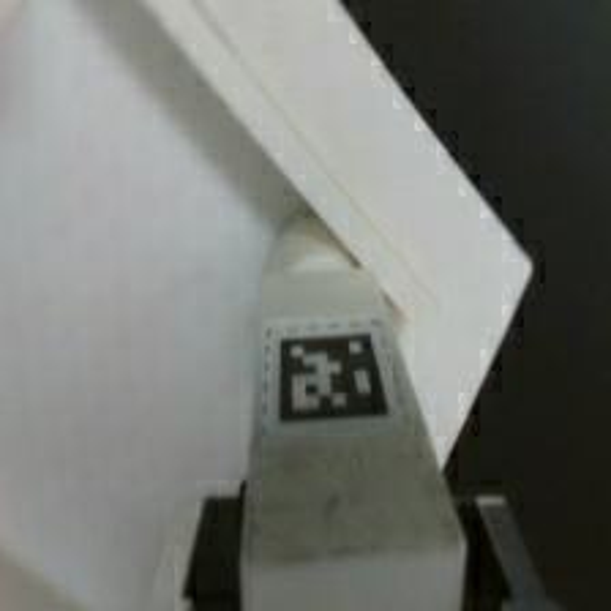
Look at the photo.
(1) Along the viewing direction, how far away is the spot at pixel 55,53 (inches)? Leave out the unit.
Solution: 5.0
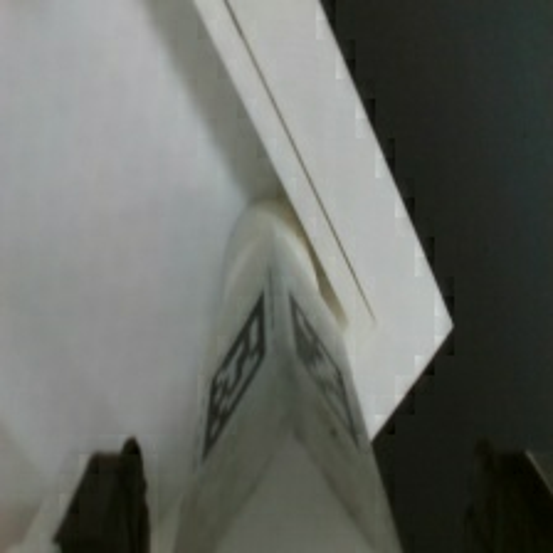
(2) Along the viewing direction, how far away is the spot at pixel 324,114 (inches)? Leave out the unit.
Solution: 4.7
